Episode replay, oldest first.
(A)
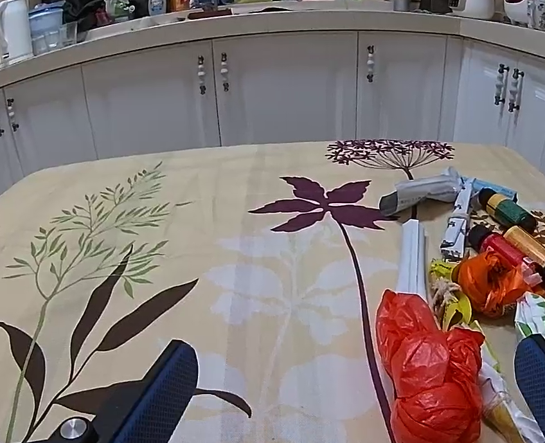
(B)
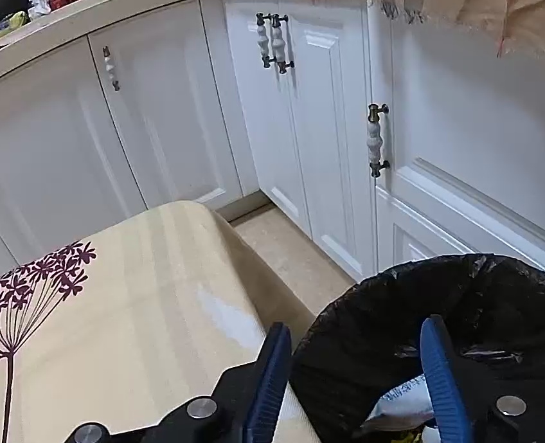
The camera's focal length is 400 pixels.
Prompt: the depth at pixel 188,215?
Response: Its depth is about 11.7 inches.

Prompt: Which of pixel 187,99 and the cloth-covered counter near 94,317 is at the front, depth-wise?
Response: The cloth-covered counter near 94,317, I think.

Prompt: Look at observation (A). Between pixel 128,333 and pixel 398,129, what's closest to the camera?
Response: pixel 128,333

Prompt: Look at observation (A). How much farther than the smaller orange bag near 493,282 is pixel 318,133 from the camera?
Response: My estimate is 40.3 inches.

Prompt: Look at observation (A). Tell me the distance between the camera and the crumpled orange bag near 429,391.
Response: Estimated at 5.9 inches.

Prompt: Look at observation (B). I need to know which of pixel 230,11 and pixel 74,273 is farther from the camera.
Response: Pixel 230,11 is farther.

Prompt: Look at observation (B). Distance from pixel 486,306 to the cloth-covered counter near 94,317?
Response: Close to 12.5 inches.

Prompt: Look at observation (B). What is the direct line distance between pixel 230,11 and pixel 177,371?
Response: ~36.2 inches

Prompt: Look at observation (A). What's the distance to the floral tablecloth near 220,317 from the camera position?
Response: It's about 10.3 inches away.

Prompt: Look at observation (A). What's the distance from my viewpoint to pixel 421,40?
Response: 42.6 inches or so.

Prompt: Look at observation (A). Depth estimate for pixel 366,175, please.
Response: Approximately 17.0 inches.

